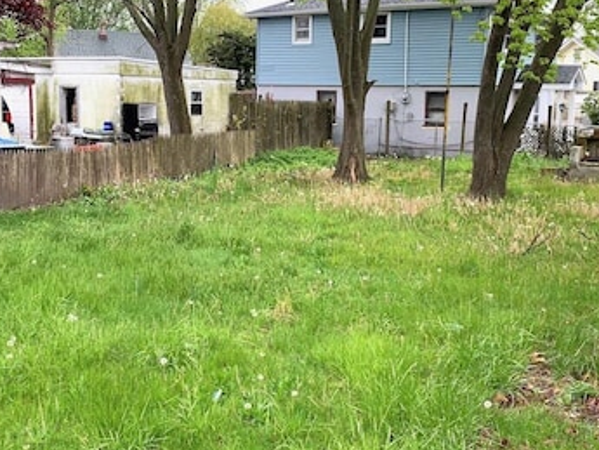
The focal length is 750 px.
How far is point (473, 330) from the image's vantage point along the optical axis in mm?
5104

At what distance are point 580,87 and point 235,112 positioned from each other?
16.7 metres

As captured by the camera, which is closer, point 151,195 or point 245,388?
point 245,388

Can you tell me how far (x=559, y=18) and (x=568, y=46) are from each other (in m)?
21.4

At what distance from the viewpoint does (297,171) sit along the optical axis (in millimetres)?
17373

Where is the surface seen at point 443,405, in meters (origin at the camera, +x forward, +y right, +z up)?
(3.83, 0.72, -0.91)

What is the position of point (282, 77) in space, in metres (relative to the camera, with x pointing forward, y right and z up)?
(27.37, -0.66, 5.44)

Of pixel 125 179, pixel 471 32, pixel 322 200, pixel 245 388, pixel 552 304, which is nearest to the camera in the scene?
pixel 245 388

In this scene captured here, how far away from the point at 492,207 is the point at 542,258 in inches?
152

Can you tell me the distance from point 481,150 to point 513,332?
28.0ft

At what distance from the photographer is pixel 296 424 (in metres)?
3.54

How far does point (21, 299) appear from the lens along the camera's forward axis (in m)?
5.29

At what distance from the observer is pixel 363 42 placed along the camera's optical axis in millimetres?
16099

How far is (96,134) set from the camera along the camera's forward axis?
2397 centimetres

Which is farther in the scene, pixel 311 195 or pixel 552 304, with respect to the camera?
pixel 311 195

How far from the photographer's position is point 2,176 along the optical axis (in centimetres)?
1084

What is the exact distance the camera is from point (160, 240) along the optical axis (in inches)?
313

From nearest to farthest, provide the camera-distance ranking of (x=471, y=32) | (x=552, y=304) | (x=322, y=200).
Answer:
(x=552, y=304)
(x=322, y=200)
(x=471, y=32)

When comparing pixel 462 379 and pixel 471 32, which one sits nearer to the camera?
pixel 462 379

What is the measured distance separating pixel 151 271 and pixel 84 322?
149 cm

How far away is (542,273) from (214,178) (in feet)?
30.4

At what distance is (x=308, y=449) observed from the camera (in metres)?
3.28

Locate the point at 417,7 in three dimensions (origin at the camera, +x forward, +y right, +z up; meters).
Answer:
(24.19, 3.78, 7.00)
